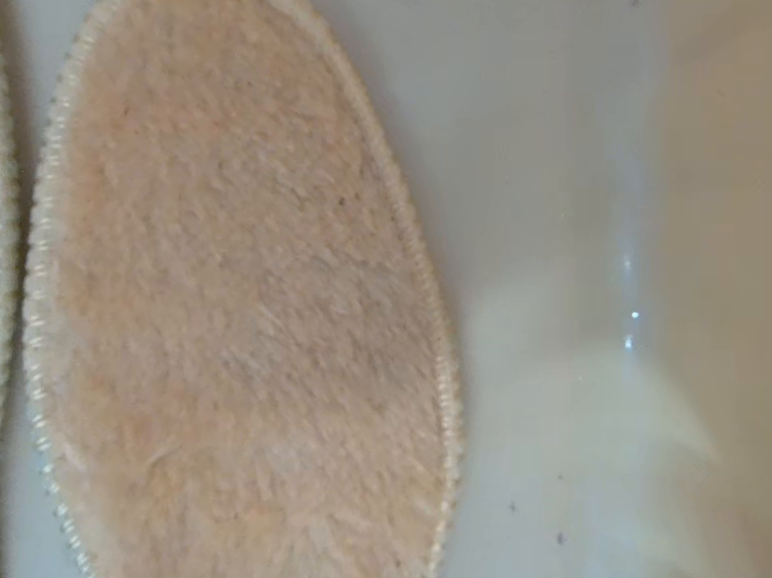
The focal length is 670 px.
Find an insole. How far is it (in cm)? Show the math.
Location: (241, 350)
Edges: (48, 459), (455, 376)
Span in the image = √((455 - 48)² + (459 - 376)²) = 415 px
Real span ≈ 8.3 cm
Depth = focal length · real span / span in the image = 670 · 8.3 / 415 = 13.4 cm
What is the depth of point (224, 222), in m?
0.128
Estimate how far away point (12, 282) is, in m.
0.130
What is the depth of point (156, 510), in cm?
13.4
